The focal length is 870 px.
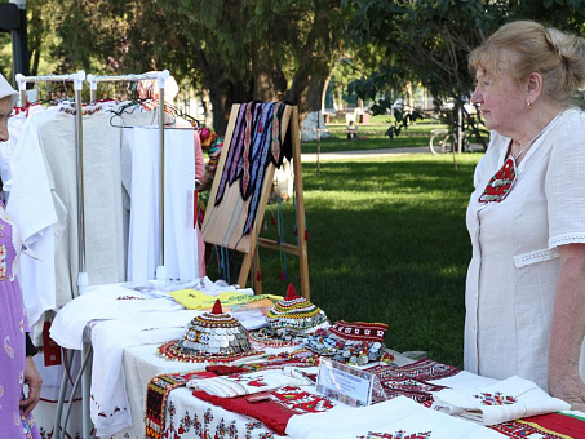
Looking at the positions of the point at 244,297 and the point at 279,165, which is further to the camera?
the point at 279,165

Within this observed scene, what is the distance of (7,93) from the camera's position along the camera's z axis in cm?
241

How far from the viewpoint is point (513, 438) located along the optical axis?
81.3 inches

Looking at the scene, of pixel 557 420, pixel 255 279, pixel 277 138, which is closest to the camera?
pixel 557 420

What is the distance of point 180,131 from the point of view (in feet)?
15.3

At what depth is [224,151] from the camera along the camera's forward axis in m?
5.93

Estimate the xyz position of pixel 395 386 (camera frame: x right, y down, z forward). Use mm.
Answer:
(290, 471, 2465)

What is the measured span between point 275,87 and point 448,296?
5.75 metres

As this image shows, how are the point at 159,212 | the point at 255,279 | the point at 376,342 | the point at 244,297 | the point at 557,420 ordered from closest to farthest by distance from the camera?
the point at 557,420
the point at 376,342
the point at 244,297
the point at 159,212
the point at 255,279

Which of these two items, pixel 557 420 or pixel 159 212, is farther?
pixel 159 212

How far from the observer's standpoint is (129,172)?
4622 millimetres

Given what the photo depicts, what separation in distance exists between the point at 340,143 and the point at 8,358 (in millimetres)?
31114

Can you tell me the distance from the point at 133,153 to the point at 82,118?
37 cm

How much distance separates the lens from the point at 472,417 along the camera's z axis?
85.8 inches

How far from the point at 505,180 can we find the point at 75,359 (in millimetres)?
2367

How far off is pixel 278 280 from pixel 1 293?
6.16 meters

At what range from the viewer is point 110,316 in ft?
11.4

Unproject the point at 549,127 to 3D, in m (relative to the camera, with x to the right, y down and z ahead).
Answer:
(0.74, -0.27, 2.53)

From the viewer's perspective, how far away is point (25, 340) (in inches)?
103

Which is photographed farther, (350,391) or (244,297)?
(244,297)

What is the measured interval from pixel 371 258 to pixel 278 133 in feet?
14.8

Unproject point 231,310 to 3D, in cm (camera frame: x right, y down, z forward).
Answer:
(-25, 37, 352)

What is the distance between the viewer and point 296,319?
318 centimetres
